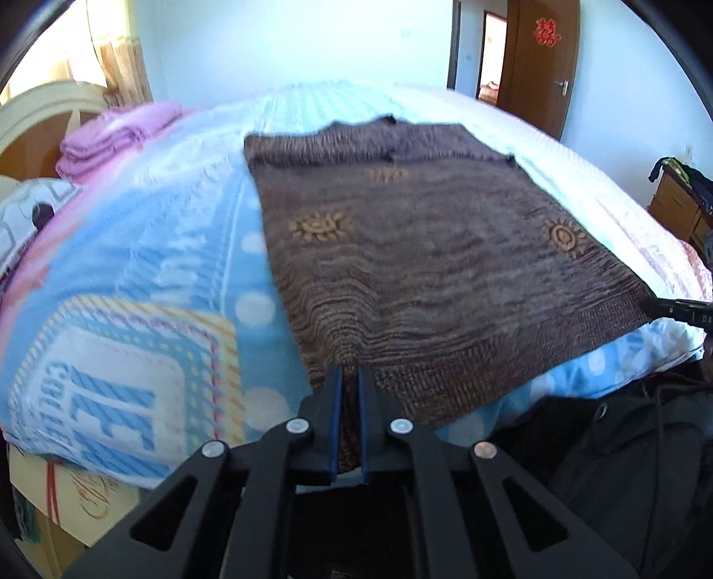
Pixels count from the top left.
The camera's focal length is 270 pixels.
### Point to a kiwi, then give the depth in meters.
Not in view

### Guess how far the spot at column 388, row 78 is from the lens. Report lengths in meters. Leave out the unit.
1.735

### Need depth of the spot at column 471, row 252 from the camera. Report lengths in meters. Leave out the unit.
0.226

### Give a pixel on the brown knitted garment, and its distance along the optical axis in meters.
column 427, row 249, 0.228 m

